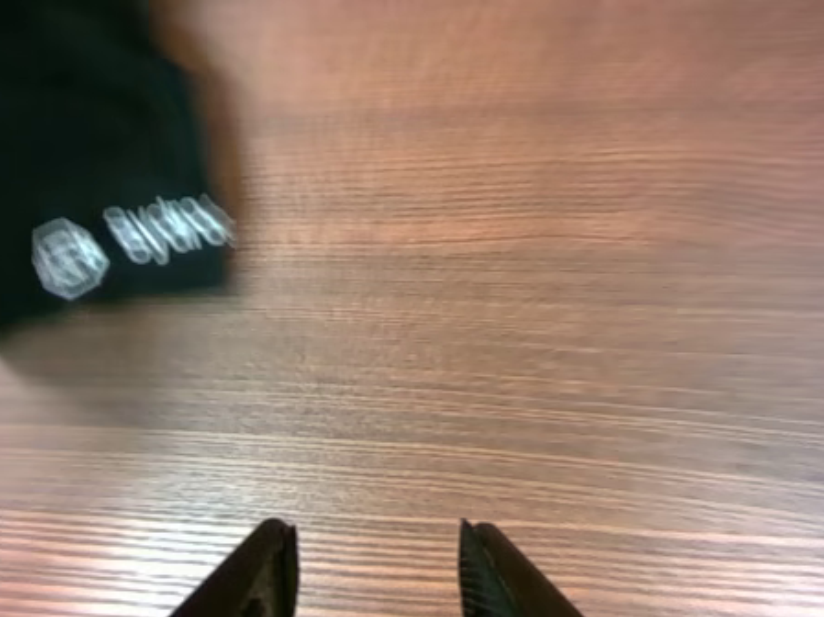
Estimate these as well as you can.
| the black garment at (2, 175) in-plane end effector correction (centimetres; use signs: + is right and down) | -17, -2 |
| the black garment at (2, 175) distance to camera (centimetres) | 27 |
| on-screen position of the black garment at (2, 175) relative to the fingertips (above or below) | above |
